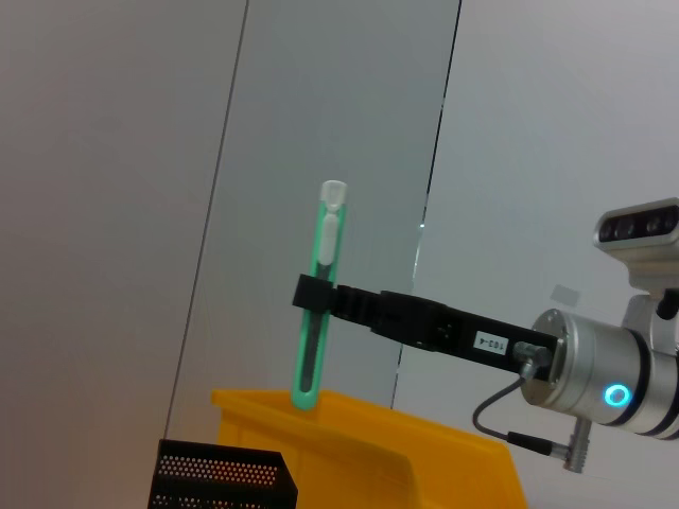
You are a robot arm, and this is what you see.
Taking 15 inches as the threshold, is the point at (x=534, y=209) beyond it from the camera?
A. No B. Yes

B.

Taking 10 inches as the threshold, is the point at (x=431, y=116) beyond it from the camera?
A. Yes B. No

A.

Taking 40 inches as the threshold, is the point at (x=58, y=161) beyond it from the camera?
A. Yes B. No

B.

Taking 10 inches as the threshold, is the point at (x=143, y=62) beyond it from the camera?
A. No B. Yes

B.

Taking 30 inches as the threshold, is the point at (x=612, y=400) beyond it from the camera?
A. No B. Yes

A.

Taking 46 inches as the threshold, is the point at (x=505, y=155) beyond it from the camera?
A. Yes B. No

B.

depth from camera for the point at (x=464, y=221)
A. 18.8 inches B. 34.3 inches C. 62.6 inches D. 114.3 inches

B.

